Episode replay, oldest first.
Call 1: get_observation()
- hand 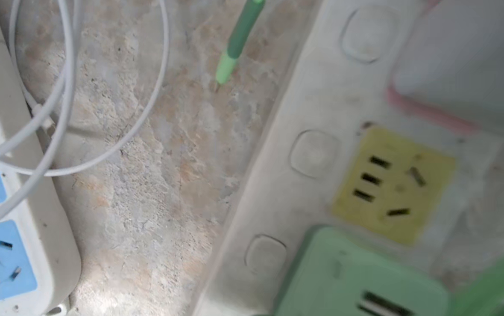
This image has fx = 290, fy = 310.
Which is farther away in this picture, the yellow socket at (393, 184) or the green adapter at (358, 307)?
the yellow socket
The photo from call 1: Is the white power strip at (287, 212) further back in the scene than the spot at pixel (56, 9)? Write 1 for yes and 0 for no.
0
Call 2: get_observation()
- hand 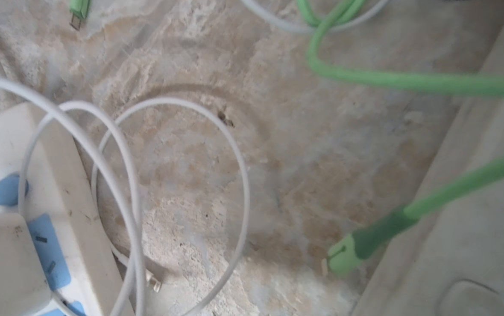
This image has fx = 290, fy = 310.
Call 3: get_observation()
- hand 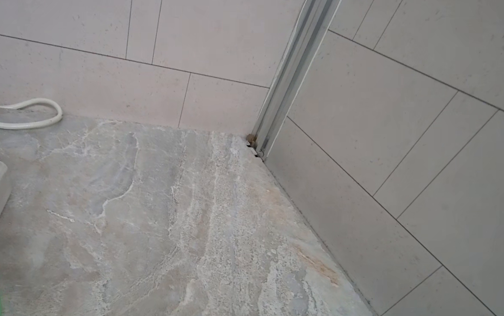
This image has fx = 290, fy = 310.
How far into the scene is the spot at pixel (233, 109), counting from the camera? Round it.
52 cm
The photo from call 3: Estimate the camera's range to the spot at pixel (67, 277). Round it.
18 cm
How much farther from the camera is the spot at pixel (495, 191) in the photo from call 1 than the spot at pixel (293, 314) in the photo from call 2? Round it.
3 cm
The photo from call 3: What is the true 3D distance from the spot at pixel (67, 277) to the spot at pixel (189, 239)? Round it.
12 cm
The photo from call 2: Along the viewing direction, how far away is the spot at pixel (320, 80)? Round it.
14 cm
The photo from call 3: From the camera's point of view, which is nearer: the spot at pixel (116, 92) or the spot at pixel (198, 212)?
the spot at pixel (198, 212)
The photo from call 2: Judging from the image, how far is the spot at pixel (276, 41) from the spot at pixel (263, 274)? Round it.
10 cm
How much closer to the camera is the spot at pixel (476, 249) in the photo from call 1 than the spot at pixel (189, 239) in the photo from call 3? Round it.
11 cm
